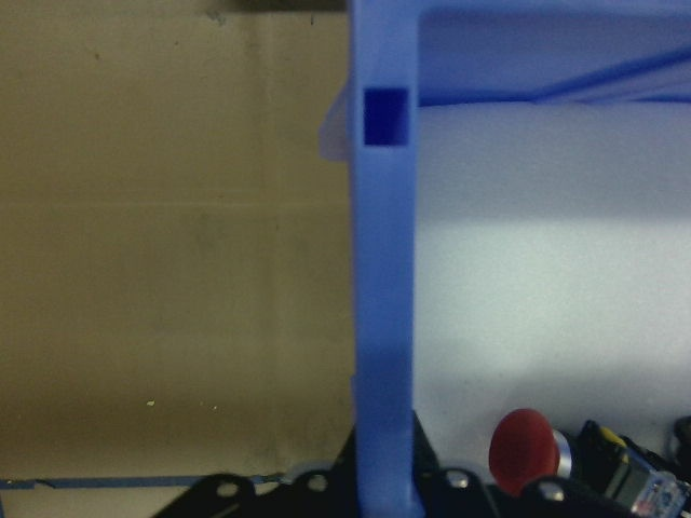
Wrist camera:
Seen from the camera, the surface at (75, 85) lies at a depth of 33.1cm.
Seen from the camera, the surface at (594, 284) lies at a depth of 21.0cm.
Seen from the camera, the surface at (292, 278) lies at a depth of 37.5cm.
Seen from the camera, the surface at (610, 125) lies at a depth of 19.8cm.
